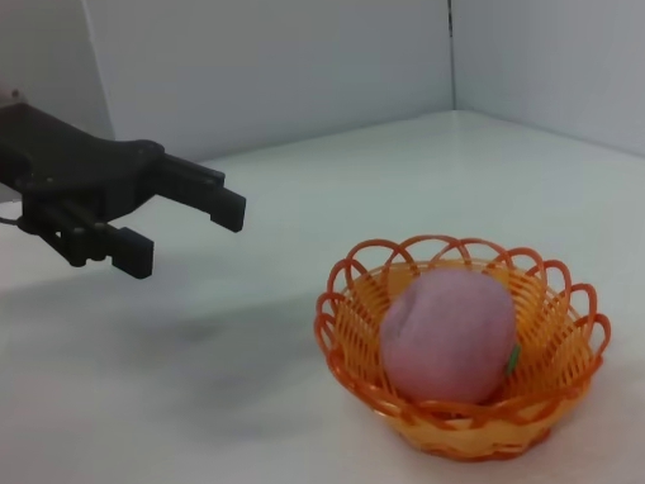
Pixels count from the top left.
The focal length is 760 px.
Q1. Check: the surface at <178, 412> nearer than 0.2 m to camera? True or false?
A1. False

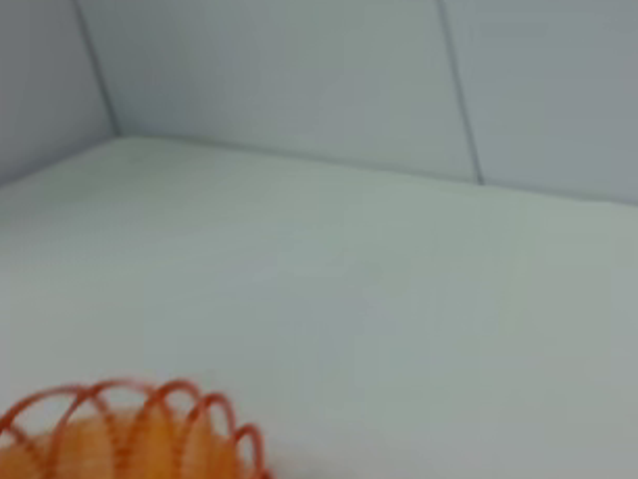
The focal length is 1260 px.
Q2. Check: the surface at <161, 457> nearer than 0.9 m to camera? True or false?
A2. True

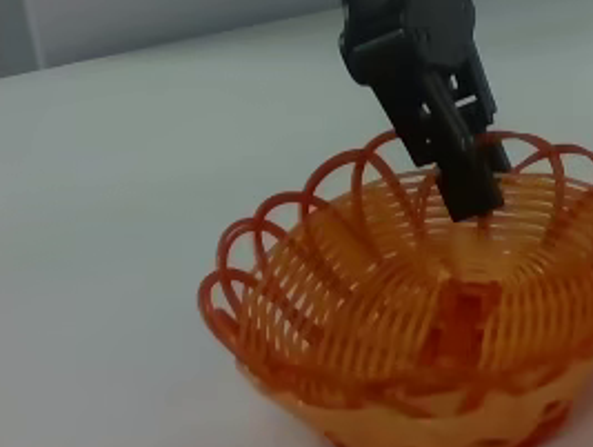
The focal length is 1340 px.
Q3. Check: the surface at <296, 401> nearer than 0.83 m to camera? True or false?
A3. True

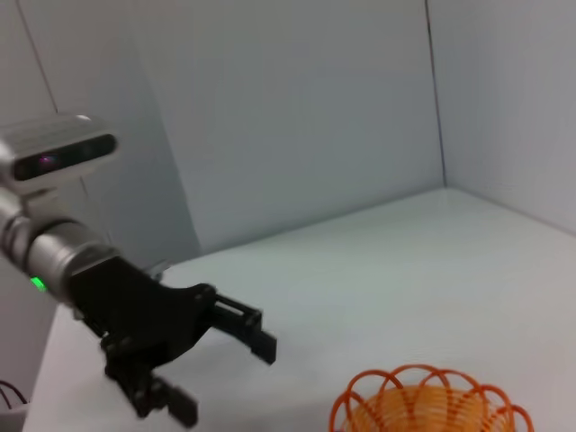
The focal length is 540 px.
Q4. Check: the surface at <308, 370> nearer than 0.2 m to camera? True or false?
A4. False

